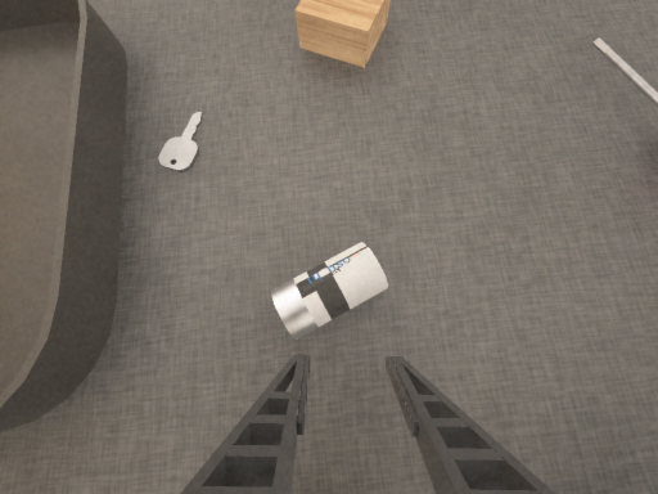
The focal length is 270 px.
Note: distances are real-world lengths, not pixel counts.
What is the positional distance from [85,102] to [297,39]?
0.137 m

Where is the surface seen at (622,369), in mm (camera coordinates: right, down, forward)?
(140, 59, 131)

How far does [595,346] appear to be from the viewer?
5.27 inches

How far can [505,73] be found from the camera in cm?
17.9

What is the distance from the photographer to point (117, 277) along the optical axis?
0.498ft

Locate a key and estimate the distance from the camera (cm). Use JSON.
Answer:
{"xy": [181, 148], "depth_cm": 16.9}

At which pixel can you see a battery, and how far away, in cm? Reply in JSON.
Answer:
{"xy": [329, 290], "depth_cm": 12.0}

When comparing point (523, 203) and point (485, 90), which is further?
point (485, 90)

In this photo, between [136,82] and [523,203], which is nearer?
[523,203]

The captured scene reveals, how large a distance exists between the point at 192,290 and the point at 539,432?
183 mm

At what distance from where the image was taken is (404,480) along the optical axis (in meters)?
0.122

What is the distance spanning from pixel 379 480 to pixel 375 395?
34 millimetres

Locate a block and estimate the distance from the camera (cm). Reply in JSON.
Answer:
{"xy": [342, 27], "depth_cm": 16.6}

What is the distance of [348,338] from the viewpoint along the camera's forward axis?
139 millimetres

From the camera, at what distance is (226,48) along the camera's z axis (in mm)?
194

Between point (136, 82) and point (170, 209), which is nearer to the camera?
point (170, 209)

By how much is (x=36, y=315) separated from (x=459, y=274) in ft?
0.739

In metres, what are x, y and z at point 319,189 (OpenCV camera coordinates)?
(-0.006, -0.034, 0.162)

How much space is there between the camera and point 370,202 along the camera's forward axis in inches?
6.24

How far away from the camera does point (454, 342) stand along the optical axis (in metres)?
0.137
